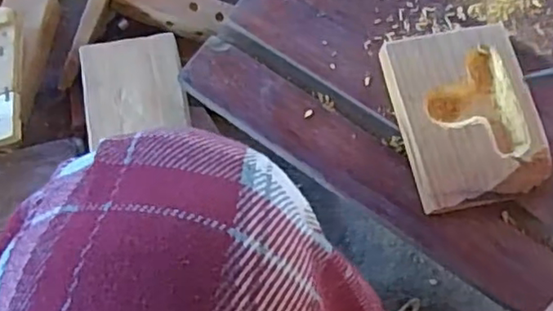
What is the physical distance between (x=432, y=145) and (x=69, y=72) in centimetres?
40.7

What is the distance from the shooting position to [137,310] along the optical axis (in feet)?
0.49

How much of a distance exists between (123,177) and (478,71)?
0.41m

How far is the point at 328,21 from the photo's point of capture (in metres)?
0.55

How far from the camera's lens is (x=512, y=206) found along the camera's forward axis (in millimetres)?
515

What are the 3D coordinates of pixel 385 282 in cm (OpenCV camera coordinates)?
(11.4, 13.4, 66.8)

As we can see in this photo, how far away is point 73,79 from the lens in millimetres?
678

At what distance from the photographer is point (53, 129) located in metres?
0.71

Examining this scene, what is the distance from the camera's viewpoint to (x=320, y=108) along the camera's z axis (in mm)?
526

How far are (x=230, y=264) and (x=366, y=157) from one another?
0.36 meters

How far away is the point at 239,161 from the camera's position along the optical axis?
0.19 m

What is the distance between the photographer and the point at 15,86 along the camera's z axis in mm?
635

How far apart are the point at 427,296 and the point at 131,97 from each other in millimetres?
373

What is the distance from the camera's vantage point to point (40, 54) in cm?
70.3

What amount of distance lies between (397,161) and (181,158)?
13.75 inches

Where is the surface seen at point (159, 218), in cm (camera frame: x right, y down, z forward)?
(-3.1, 1.6, 16.2)

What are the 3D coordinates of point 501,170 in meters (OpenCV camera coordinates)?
(0.173, 0.011, 0.491)
